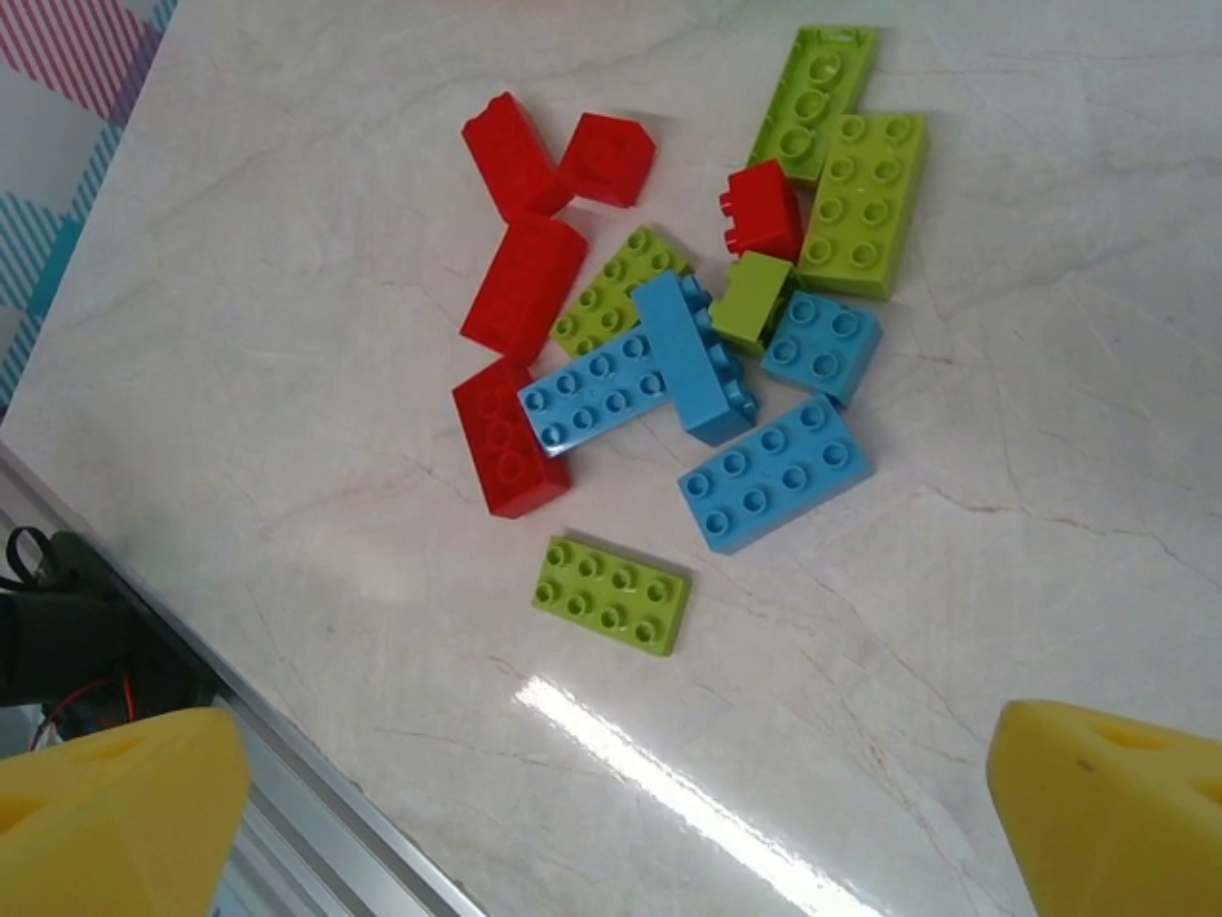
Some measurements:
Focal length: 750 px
In this picture, the blue lego near (804, 459) is positioned, with respect to the lime eight-stud brick near (617, 597), to the right.
The way the blue lego near (804, 459) must go, vertically in the frame, to land at the lime eight-stud brick near (617, 597) is down.
